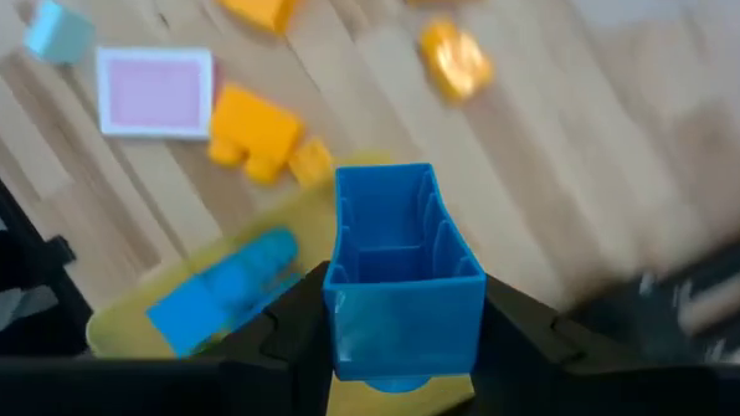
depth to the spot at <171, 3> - 321 mm
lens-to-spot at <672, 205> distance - 331 mm
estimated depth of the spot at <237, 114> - 300 mm
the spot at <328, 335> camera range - 84 mm
